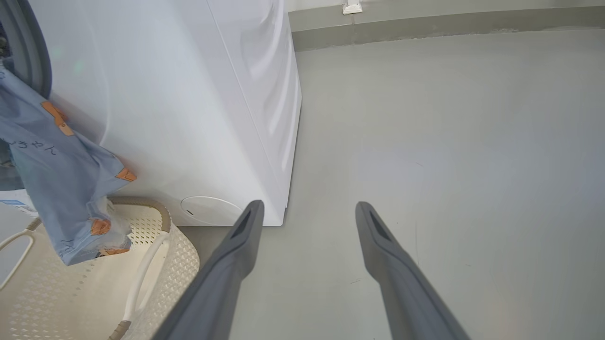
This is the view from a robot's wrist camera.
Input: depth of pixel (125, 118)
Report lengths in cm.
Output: It's roughly 24 cm from the lens.
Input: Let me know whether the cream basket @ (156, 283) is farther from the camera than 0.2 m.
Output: yes
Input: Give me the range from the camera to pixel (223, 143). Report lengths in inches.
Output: Estimated at 10 in.
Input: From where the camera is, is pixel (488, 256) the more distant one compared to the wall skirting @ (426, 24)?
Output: no
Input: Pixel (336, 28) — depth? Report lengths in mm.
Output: About 781 mm from the camera.
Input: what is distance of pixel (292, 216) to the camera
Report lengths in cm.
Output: Around 46 cm.
